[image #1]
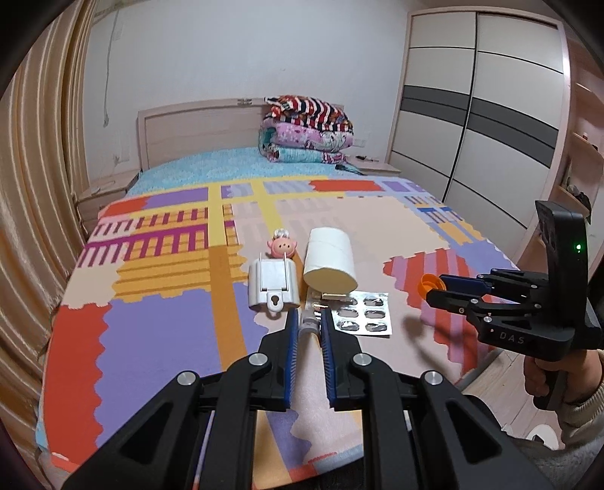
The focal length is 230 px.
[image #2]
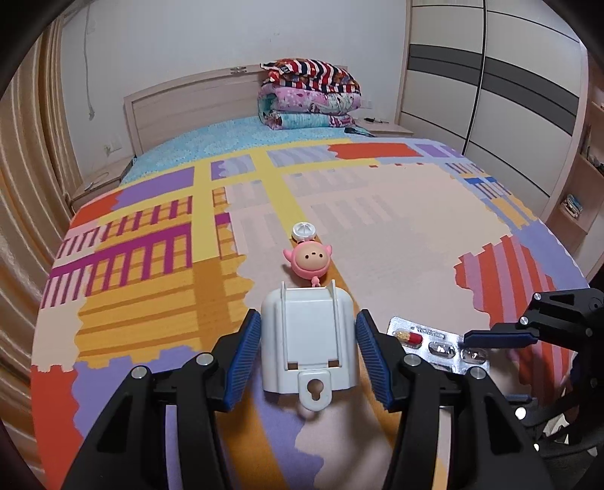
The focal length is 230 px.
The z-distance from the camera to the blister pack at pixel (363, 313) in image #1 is 24 centimeters.
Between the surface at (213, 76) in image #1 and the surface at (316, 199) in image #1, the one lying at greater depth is the surface at (213, 76) in image #1.
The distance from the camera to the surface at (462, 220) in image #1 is 47 centimeters.
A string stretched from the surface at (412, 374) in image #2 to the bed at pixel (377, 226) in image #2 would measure 17 centimeters.
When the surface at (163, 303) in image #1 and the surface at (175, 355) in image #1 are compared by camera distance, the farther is the surface at (163, 303) in image #1.
